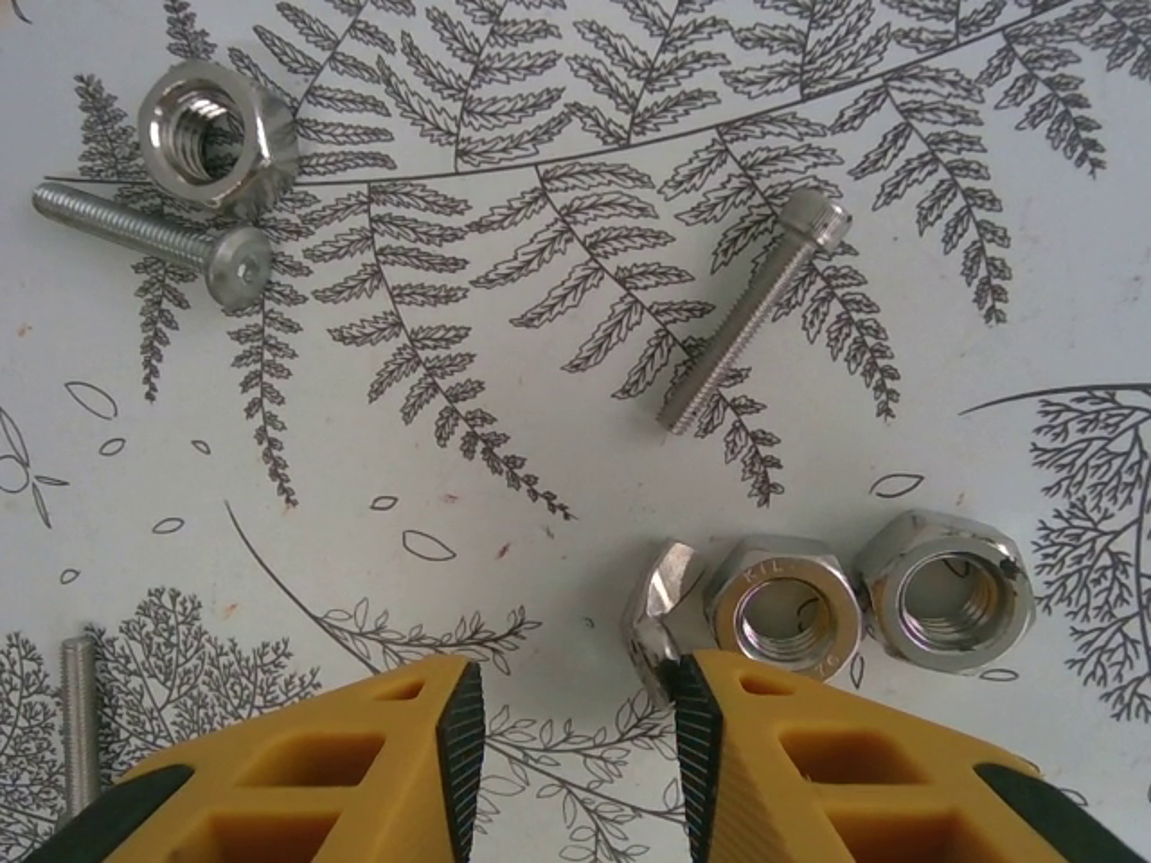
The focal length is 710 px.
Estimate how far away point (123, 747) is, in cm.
12.0
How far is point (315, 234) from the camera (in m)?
0.104
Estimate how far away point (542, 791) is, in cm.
11.0
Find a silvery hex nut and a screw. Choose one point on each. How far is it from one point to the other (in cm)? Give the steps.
Silvery hex nut: at (945, 576), depth: about 9.2 cm
Screw: at (813, 223), depth: about 8.9 cm
Offset across the image: about 4.9 cm
Depth offset = 9.2 - 8.9 = 0.3 cm
Total distance = sqrt(offset across the image^2 + depth offset^2) = sqrt(4.9^2 + 0.3^2) = 4.9 cm
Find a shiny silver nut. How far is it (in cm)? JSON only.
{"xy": [781, 606], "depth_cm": 9.8}
